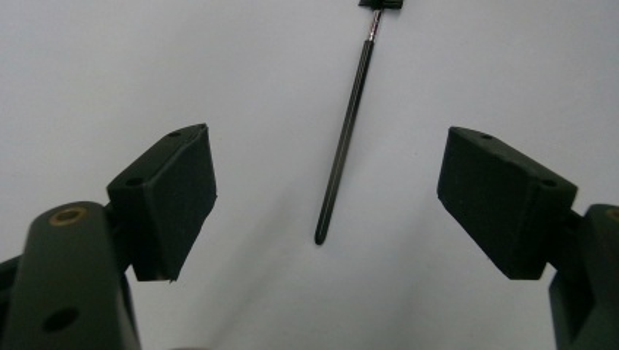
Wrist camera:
point (197, 120) camera range:
18 cm
direct distance point (571, 263)–point (262, 271):
13 cm
point (121, 32) vs point (527, 302) nearer:
point (527, 302)
point (571, 263)/point (262, 271) closer to camera:
point (571, 263)
point (593, 64) distance from viewpoint:
18 cm
estimated depth of point (596, 183):
16 cm
estimated 3D distance, point (593, 64) to point (121, 32):
27 cm
